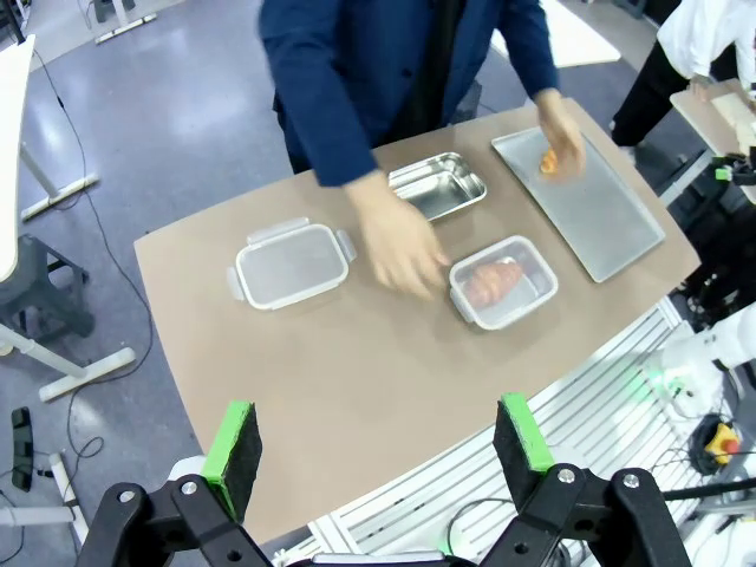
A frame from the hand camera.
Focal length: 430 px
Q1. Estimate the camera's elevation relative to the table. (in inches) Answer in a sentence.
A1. The lens's height over the table is 27.2 inches.

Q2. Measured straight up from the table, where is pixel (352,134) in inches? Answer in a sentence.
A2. Measured up from the table, pixel (352,134) is at 9.0 inches.

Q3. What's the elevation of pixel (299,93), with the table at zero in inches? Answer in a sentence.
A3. Pixel (299,93) is 10.2 inches above the table.

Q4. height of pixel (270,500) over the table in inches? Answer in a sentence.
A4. Pixel (270,500) is 0.0 inches above the table.

